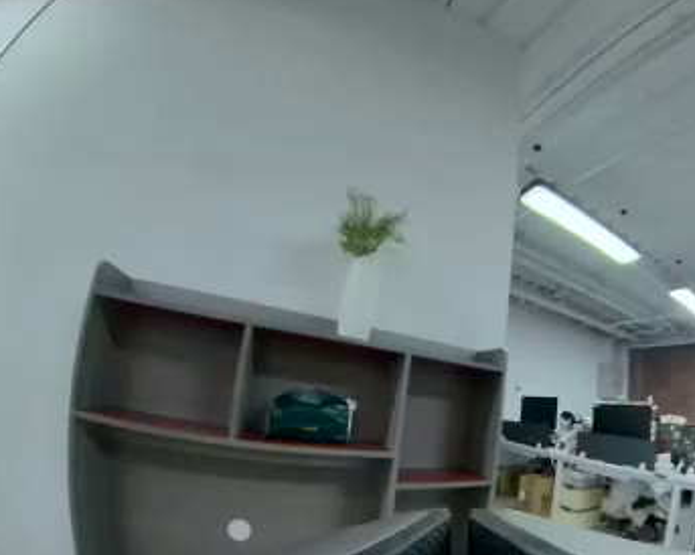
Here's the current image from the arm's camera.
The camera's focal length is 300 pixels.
[request] How far does the spot at pixel (191,422) lie from the point of view of this shot? Reply in plain English.
[reply] Looks like 59.8 cm.
[request] What's the distance to the spot at pixel (434,418) from the camera position? Reply in plain English.
[reply] 69.6 cm or so.
[request] Distance, the spot at pixel (191,422) to the spot at pixel (434,418)? Reply in plain English.
[reply] It's about 56.1 cm.
